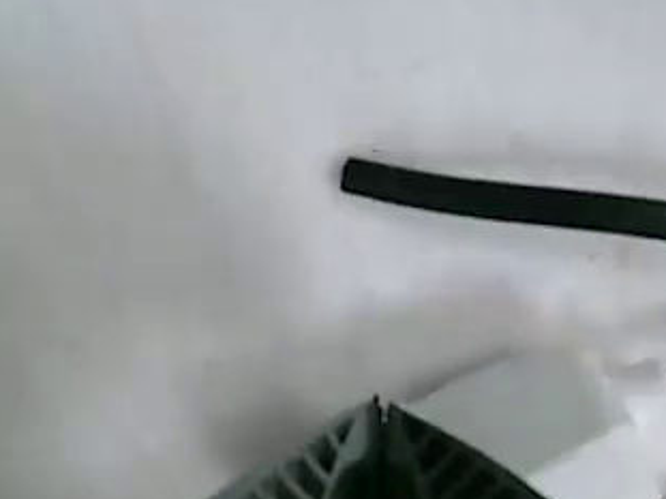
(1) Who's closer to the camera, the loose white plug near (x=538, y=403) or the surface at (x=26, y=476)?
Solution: the loose white plug near (x=538, y=403)
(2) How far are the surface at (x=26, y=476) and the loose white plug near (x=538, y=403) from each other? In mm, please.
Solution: about 81 millimetres
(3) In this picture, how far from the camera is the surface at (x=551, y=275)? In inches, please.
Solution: about 5.3 inches
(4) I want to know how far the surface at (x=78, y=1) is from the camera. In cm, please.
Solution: about 13.2 centimetres
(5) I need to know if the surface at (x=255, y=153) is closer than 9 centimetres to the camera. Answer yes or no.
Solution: no
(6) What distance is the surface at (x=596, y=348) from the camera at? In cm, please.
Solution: about 13.8 centimetres
